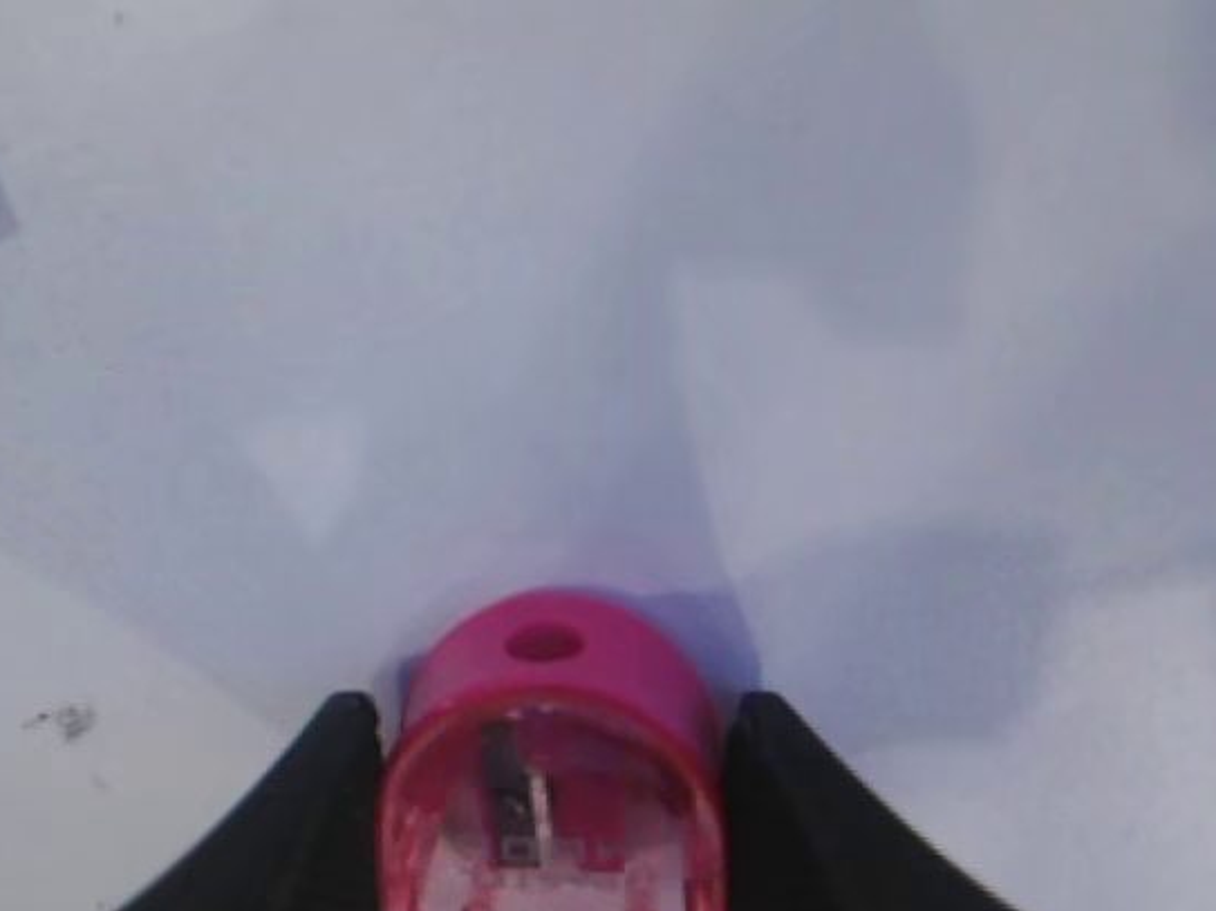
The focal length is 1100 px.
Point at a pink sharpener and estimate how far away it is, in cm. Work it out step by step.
Position in the image: (549, 815)
Edge pixels: (386, 782), (715, 782)
Apparent size = 715 - 386 = 329 px
Physical size ≈ 3.2 cm
Distance = focal length · physical size / apparent size = 1100 · 3.2 / 329 = 10.7 cm
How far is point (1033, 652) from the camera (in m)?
0.116
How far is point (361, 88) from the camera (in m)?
0.099
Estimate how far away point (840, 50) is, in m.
0.094
